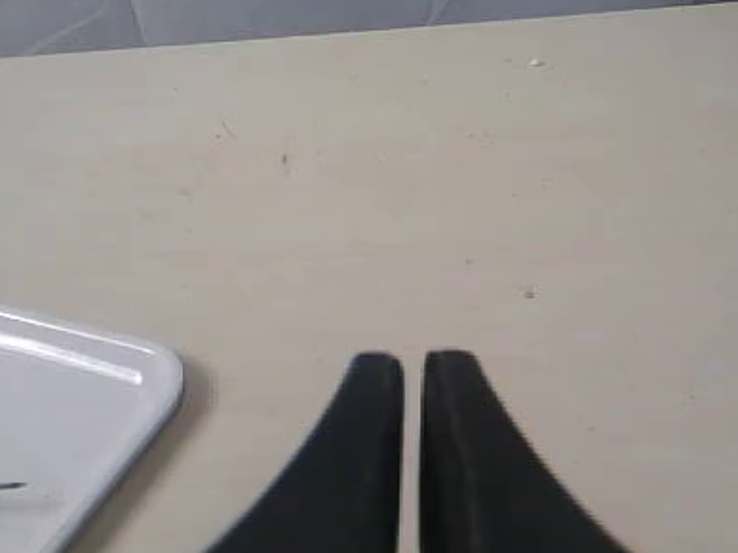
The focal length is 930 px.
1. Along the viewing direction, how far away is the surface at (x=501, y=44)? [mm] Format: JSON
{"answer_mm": 623}
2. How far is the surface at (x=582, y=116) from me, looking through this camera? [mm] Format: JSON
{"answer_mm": 532}
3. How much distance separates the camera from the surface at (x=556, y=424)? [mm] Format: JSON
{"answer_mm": 354}
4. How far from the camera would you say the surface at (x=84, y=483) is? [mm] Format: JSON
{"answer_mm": 348}
